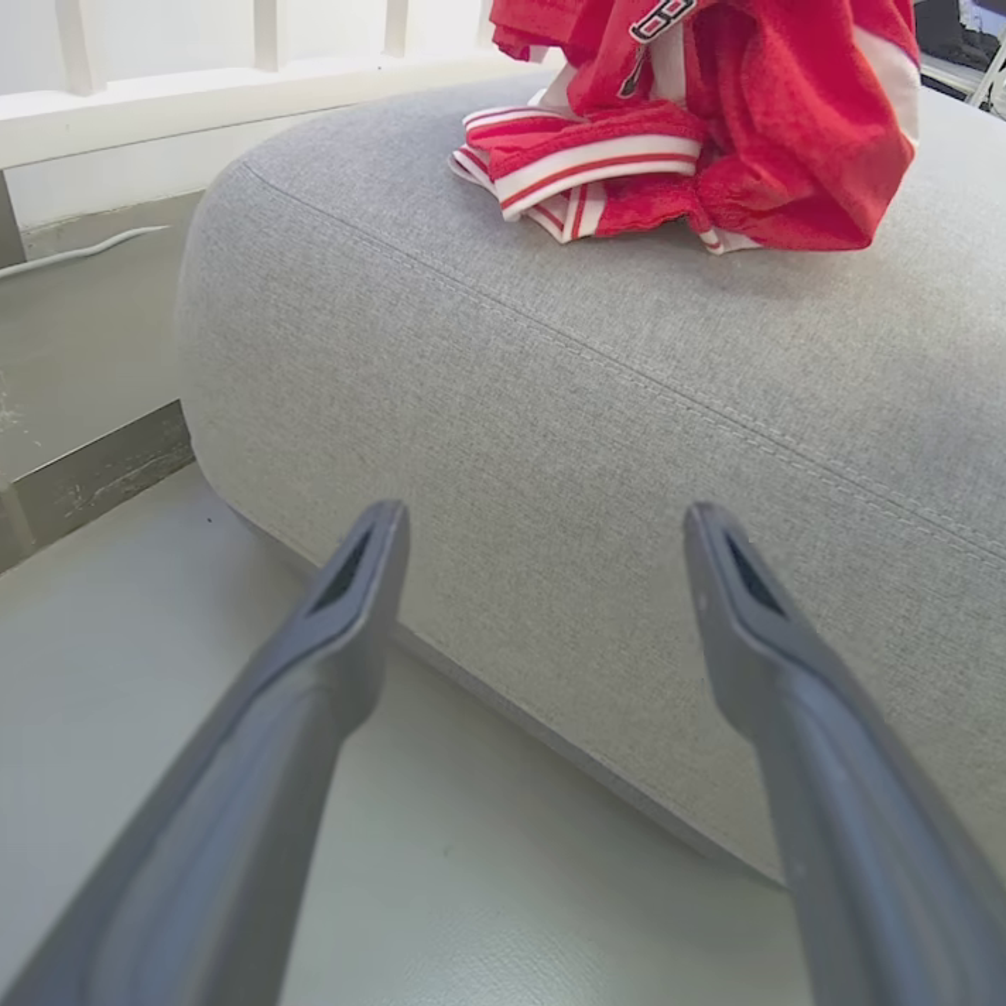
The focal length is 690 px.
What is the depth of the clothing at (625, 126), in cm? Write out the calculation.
Real size ≈ 19.9 cm
Edges: (464, 126), (917, 126)
Apparent size = 917 - 464 = 453 px
Distance = focal length · real size / apparent size = 690 · 19.9 / 453 = 30.3 cm
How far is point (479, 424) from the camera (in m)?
0.312
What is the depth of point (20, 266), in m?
0.659
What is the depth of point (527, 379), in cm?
30.1
